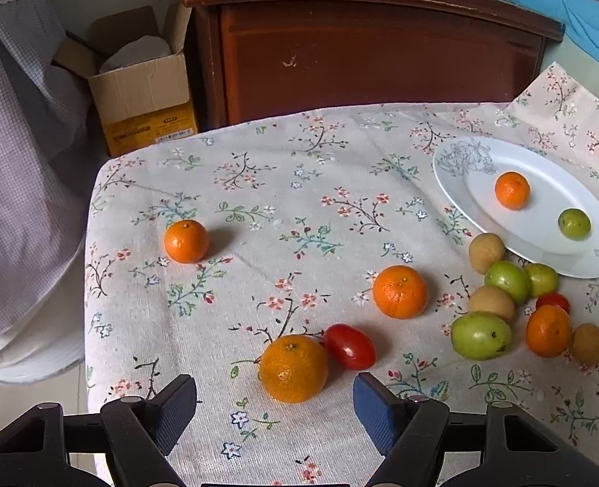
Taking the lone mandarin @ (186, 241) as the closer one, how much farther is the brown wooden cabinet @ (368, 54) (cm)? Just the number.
13.2
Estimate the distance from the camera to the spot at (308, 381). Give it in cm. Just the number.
17.1
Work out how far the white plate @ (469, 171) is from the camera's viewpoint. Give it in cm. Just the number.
34.3
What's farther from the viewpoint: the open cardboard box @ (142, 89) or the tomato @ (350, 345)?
open cardboard box
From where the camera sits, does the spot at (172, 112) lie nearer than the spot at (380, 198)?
No
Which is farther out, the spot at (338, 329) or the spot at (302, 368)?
spot at (338, 329)
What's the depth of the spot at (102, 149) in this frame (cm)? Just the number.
48.3
